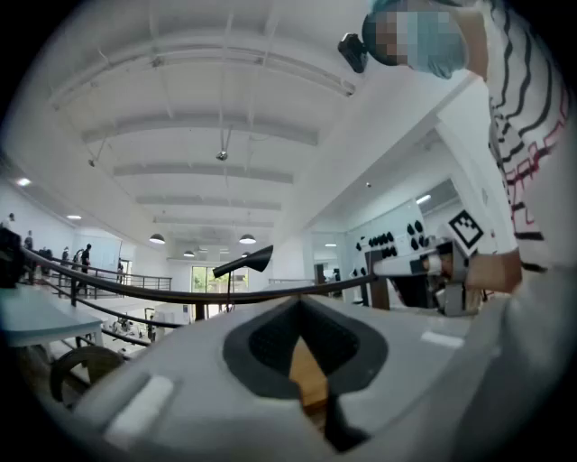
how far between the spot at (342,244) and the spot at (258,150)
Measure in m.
3.76

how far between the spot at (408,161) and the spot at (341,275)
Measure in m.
3.66

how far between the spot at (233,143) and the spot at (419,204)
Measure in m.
4.23

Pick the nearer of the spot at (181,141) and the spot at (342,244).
spot at (181,141)

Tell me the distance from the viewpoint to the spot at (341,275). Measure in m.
4.12

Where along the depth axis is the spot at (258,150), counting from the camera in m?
2.80

